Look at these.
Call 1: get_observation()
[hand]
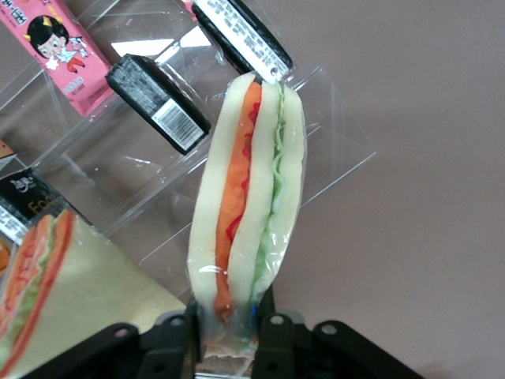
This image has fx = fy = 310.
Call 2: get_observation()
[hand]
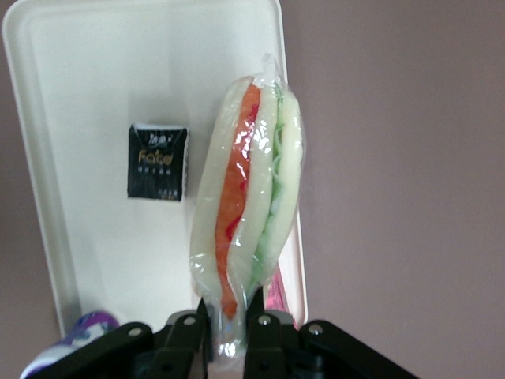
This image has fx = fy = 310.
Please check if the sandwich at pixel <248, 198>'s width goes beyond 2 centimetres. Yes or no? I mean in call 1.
Yes.
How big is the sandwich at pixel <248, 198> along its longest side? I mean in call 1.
At its longest, the sandwich at pixel <248, 198> measures roughly 14.9 centimetres.
